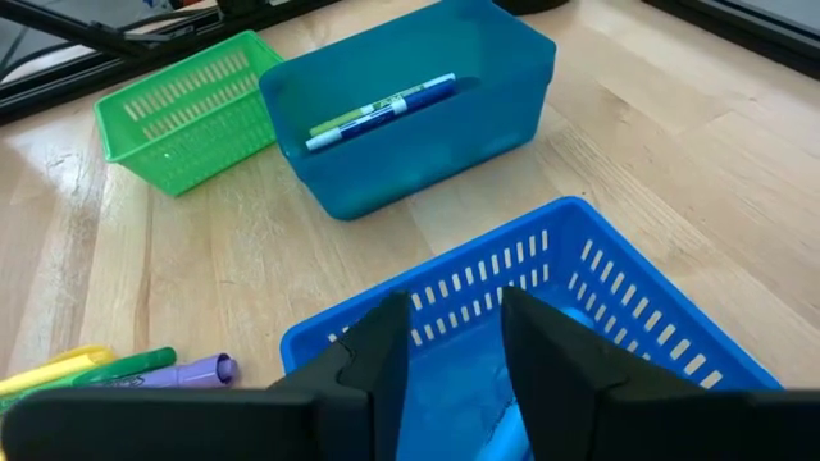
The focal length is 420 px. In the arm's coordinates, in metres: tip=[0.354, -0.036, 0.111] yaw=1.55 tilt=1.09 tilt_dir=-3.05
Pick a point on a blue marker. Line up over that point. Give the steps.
Blue marker: pixel (509, 429)
Where the gripper would land: (487, 429)
Error right in the image ≈ 0.010 m
Error up in the image ≈ -0.003 m
Image right, in the arm's axes = (cos(yaw), sin(yaw)) = (cos(1.55), sin(1.55)) = (0.021, 1.000)
Image up, in the arm's axes = (-sin(yaw), cos(yaw)) = (-1.000, 0.021)
Move = error right × image right + error up × image up = 0.010 × (0.021, 1.000) + (-0.003) × (-1.000, 0.021) = (0.003, 0.010) m
Target = tip + move = (0.354, -0.036) + (0.003, 0.010) = (0.357, -0.026) m
Distance to move = √(0.003² + 0.010²) = 0.010 m
Lined up already (within 0.02 m)? 0.010 < 0.02, so yes
